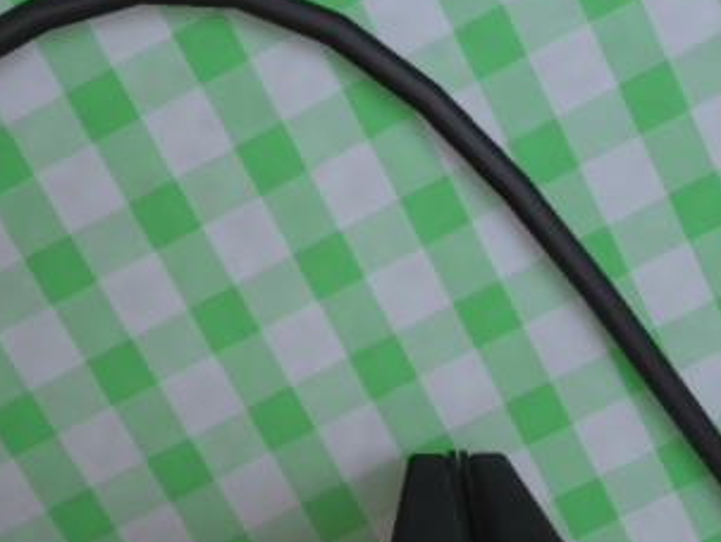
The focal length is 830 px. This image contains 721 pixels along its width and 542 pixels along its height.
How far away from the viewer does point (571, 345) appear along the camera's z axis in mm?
134

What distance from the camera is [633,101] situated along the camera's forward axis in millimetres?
127

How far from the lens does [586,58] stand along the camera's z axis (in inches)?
4.97

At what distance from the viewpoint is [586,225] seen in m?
0.131

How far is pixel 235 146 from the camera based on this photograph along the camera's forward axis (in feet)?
0.422

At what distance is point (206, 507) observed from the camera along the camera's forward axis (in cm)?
13.9

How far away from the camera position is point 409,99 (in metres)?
0.123

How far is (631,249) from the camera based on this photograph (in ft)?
0.431

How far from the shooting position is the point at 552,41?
12.6 centimetres
